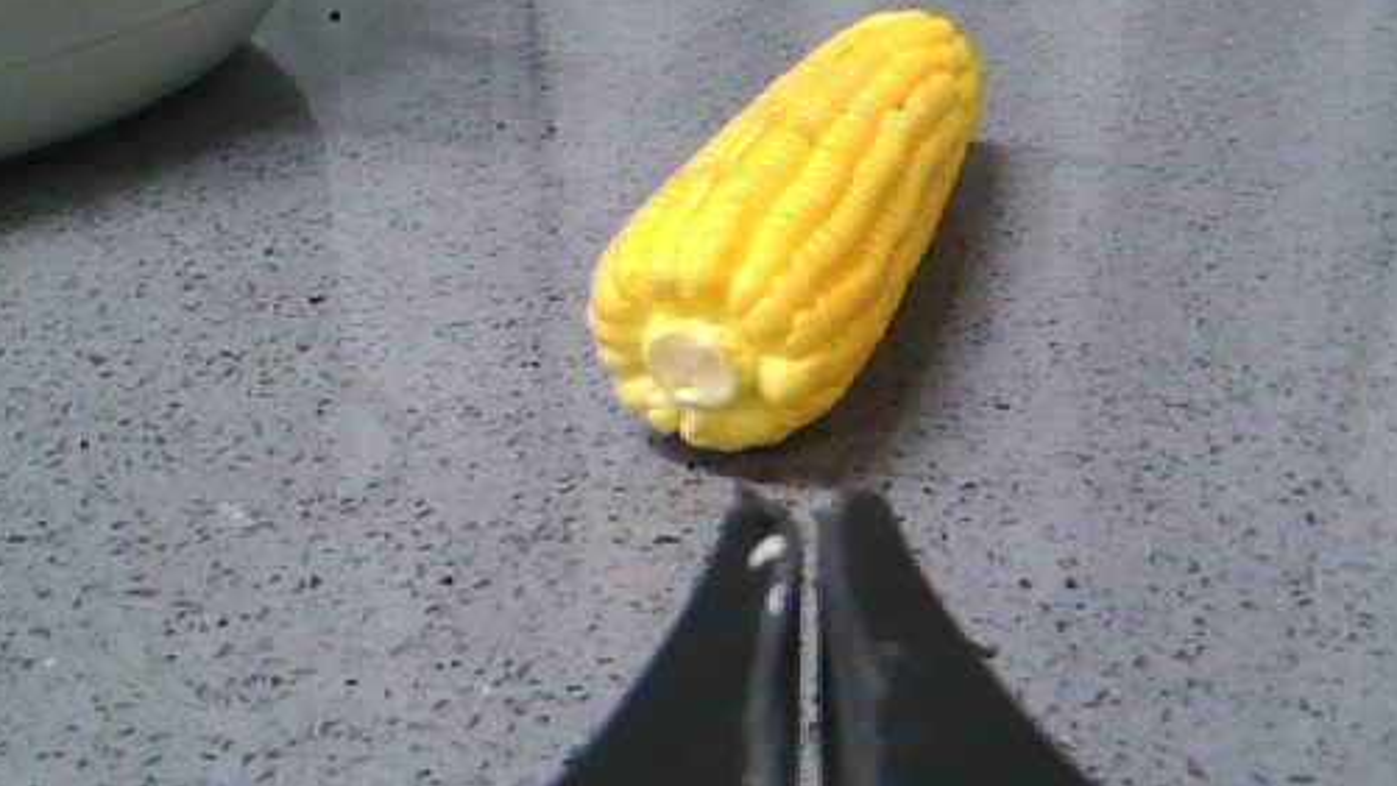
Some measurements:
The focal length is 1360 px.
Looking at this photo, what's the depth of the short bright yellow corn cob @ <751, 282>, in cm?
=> I'd estimate 23.0 cm.
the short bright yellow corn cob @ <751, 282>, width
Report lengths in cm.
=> I'd estimate 4.9 cm.
